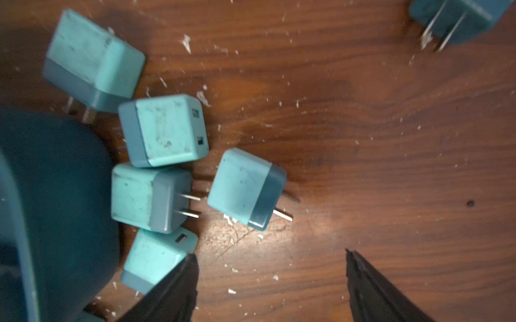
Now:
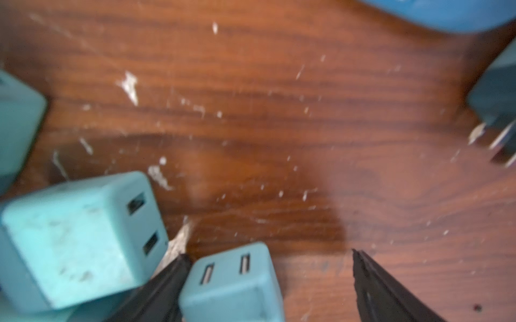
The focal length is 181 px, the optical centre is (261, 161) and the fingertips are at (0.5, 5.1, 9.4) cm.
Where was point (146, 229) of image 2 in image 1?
[198, 131]
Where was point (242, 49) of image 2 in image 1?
[248, 9]
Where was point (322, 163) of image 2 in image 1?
[307, 78]
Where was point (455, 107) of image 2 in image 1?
[403, 22]
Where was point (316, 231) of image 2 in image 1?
[309, 131]
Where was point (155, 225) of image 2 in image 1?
[202, 131]
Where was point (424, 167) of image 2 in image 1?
[387, 72]
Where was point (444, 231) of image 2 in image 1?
[418, 127]
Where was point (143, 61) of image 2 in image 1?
[193, 26]
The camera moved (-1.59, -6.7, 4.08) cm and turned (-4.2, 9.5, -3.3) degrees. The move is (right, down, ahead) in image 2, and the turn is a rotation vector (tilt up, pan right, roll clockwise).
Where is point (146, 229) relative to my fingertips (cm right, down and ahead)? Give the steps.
Match in image 1: (198, 131)
Lens distortion: small
Corrected for the turn = (198, 131) rotated by (4.2, -9.5, 3.3) degrees = (163, 109)
Shift in y = 109 - 229 = -120 px
Pixels from centre = 109 - 161 = -52 px
Depth = (focal length × move down - pixels from centre × move ahead) / shift = (181 × (-6.7) - (-52) × 4.08) / (-120) = (-1212.7 - (-212.16)) / (-120) = -1000.54 / (-120) = 8.3 cm
Right of the camera ≈ -5.3 cm
Down from the camera ≈ 2.9 cm
From the fingertips = (right, down, depth) - fingertips = (-5.3, 2.9, 8.3) - (0.5, 5.1, 9.4) = (-5.8, -2.2, -1.1) cm
Between the fingers? no
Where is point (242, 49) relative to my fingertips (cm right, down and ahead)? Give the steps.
Match in image 1: (248, 9)
Lens distortion: small, but non-square pixels can throw off triangulation
Estimated depth ≈ 7.7 cm
Right of the camera ≈ -0.8 cm
Down from the camera ≈ -4.5 cm
From the fingertips = (right, down, depth) - fingertips = (-0.8, -4.5, 7.7) - (0.5, 5.1, 9.4) = (-1.3, -9.6, -1.7) cm
Between the fingers? no
